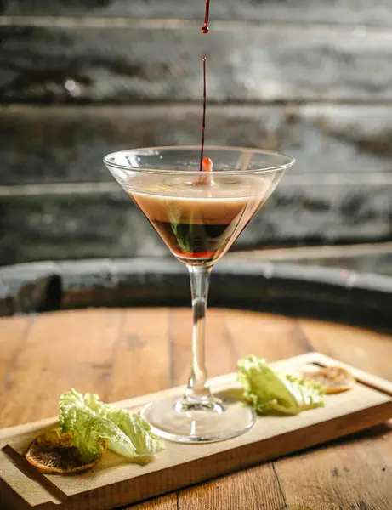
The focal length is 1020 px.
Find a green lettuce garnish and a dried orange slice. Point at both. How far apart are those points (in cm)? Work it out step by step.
Green lettuce garnish: pixel (105, 428), depth ~ 55.5 cm
Dried orange slice: pixel (57, 454), depth ~ 55.5 cm
Difference across the image ~ 2.9 cm
Depth difference = 55.5 - 55.5 = 0.0 cm
Total distance = sqrt(difference across the image**2 + depth difference**2) = sqrt(2.9**2 + 0.0**2) = 2.9 cm
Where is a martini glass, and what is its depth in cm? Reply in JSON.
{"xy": [198, 245], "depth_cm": 61.9}
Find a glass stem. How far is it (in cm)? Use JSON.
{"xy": [198, 336], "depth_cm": 63.0}
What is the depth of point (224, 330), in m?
0.781
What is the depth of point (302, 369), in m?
0.681
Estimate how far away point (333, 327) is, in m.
0.790
